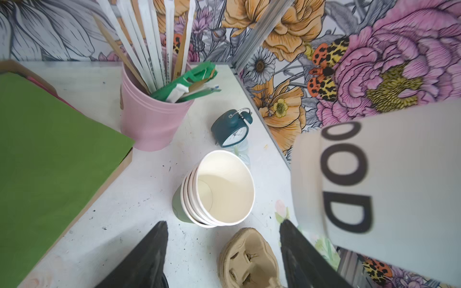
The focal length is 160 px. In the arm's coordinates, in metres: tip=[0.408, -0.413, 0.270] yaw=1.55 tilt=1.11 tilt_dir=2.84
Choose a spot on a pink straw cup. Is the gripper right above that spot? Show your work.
Pink straw cup: at (152, 119)
Spot straight below the gripper: (151, 245)
Offset right in the image ~ -0.050 m
Offset up in the image ~ 0.148 m
Image right, in the arm's axes = (cos(yaw), sin(yaw)) = (cos(1.55), sin(1.55)) = (0.021, 1.000)
Image up, in the arm's axes = (-sin(yaw), cos(yaw)) = (-1.000, 0.021)
Move = offset right * image right + offset up * image up = -0.050 * (0.021, 1.000) + 0.148 * (-1.000, 0.021) = (-0.149, -0.047) m
Target = tip + move = (0.408, -0.413) + (-0.149, -0.047) = (0.259, -0.460) m
Distance to move = sqrt((-0.149)**2 + (-0.047)**2) = 0.156 m
Lined up (within 0.02 m)? 0.156 >= 0.02, so no
